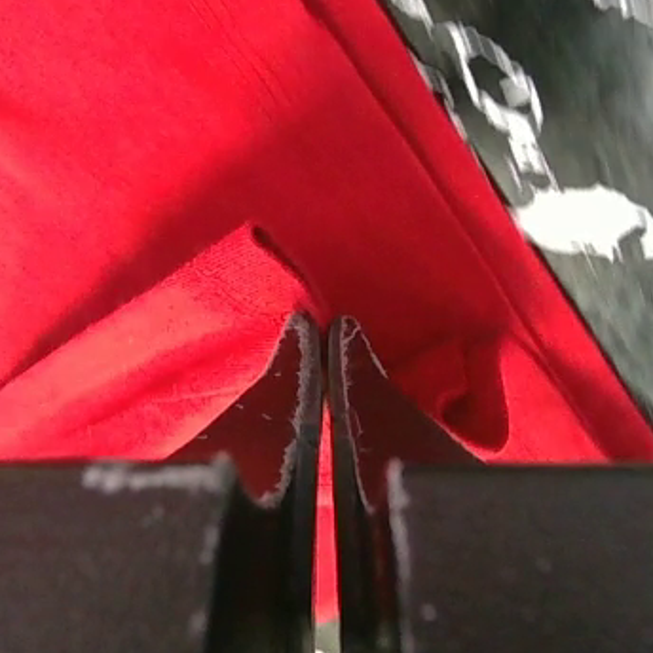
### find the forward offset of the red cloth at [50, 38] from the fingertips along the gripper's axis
Along the gripper's pointing direction, the red cloth at [50, 38] lies ahead of the fingertips by 69 mm.

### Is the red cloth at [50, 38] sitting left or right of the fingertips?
In the photo, the red cloth at [50, 38] is found to the left of the gripper.

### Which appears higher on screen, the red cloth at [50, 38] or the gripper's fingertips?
The red cloth at [50, 38] is higher in the photo.

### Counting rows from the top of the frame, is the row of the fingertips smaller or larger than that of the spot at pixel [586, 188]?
The row number is larger for the fingertips.

